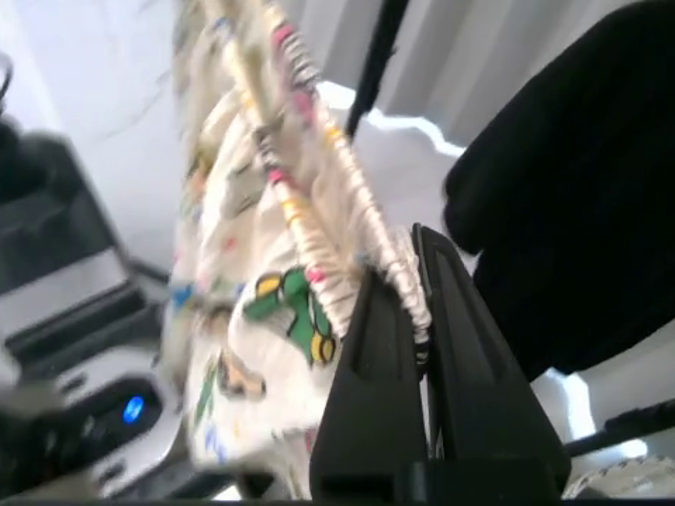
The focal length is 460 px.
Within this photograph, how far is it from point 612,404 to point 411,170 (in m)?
0.838

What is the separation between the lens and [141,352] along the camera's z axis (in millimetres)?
517

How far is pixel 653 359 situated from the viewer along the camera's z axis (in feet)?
3.043

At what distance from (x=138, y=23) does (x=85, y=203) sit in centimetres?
115.3

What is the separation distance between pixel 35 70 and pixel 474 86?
120.3 cm

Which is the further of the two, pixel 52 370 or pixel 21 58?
pixel 21 58

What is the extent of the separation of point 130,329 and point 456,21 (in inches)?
42.26

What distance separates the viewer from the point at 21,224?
0.544m

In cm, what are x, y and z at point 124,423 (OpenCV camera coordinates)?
(-21.8, 17.6, 48.1)

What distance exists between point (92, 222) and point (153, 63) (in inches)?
39.70

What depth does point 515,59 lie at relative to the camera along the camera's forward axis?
1.048m

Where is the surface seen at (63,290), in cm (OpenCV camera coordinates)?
(-30.3, 4.2, 52.7)

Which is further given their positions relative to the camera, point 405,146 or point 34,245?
point 405,146

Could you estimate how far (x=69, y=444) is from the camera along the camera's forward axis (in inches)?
18.24

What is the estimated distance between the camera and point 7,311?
511mm

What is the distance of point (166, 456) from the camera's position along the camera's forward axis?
47.1cm

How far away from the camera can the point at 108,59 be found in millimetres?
1367

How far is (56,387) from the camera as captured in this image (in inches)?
19.17

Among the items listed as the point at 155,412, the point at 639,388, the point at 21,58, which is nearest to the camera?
the point at 155,412

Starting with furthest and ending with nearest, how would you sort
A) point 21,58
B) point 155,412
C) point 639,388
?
point 21,58, point 639,388, point 155,412

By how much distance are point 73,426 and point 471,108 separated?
113.6 centimetres

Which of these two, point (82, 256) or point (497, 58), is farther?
point (497, 58)

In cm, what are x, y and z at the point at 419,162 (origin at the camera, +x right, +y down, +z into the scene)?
(26.2, -28.6, 142.1)
